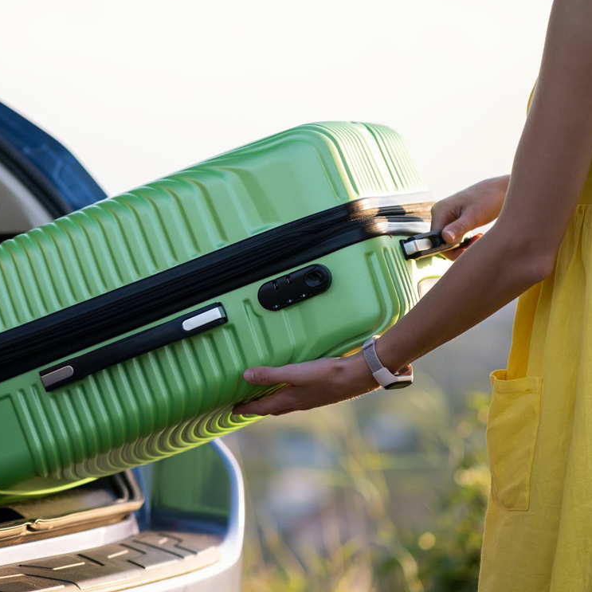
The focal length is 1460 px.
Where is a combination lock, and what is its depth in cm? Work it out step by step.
Location: (294, 287)
Edge pixels: (259, 301), (331, 273)
Span in pixels = √((331 − 259)² + (301 − 273)²) = 77 px
Real span ≈ 8.3 cm
Depth = focal length × real span ÷ span in pixels = 1460 × 8.3 ÷ 77 = 157.4 cm
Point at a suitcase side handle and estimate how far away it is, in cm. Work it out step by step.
Location: (133, 346)
Edge pixels: (41, 381), (225, 310)
Span in pixels = √((225 − 41)² + (381 − 310)²) = 197 px
Real span ≈ 21.4 cm
Depth = focal length × real span ÷ span in pixels = 1460 × 21.4 ÷ 197 = 158.6 cm
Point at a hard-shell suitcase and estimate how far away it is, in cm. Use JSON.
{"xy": [148, 309], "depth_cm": 158.7}
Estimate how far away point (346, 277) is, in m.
1.562
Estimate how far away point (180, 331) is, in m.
1.575
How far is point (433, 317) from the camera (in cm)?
135.1
